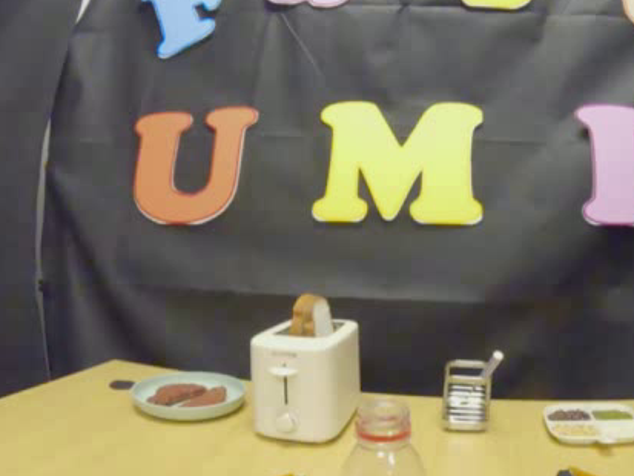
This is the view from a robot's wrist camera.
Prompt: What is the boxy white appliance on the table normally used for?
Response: Toasting bread

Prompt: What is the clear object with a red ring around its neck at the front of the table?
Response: It is a clear bottle with no cap on it.

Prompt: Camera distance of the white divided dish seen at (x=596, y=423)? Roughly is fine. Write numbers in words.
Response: Fifty-seven centimetres.

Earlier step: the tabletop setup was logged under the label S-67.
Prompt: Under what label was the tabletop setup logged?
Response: S-67

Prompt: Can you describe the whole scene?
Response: A light wooden table holds several kitchen and food items, set in front of a dark fabric backdrop. Large colourful letters, including an orange U and a yellow M, are fixed to the backdrop.

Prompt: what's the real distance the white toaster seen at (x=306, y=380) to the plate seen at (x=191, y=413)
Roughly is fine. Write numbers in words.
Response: Nineteen centimetres.

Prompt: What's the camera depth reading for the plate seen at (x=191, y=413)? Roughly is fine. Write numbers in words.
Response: Sixty-seven centimetres.

